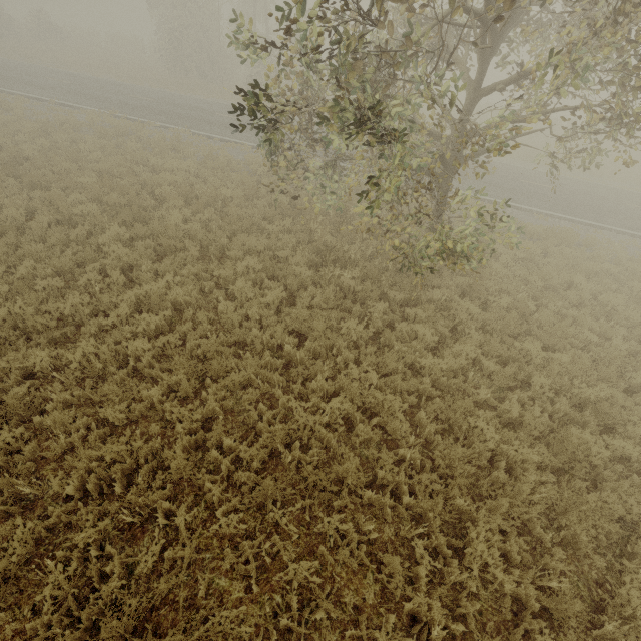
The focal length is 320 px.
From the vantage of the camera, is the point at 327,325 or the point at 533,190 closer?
the point at 327,325

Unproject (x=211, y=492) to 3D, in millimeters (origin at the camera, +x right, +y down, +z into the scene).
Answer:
(-1608, 2542, 4742)

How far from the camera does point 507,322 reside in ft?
25.9

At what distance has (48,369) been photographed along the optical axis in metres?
5.72

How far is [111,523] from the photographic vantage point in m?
4.33

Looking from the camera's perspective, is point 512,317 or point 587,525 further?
point 512,317

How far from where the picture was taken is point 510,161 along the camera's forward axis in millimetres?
20656

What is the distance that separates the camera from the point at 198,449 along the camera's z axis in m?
5.19

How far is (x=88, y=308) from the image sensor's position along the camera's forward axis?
6.78 metres

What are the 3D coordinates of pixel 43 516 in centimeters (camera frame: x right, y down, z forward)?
(-371, 262, 429)

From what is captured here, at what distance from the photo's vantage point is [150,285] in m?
7.09

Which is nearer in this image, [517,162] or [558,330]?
[558,330]

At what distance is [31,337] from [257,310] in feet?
14.3

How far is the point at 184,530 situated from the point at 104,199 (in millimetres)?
9617

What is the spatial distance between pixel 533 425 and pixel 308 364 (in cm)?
422

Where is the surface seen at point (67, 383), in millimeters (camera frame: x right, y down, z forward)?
(-4438, 1099, 5625)

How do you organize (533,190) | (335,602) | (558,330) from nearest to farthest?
(335,602) → (558,330) → (533,190)

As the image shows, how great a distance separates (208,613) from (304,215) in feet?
33.5

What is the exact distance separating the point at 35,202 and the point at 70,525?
9.38 meters

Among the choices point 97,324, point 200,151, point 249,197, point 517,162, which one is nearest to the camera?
point 97,324

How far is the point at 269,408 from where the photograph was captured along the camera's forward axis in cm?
589

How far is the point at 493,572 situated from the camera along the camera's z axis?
4.13 meters
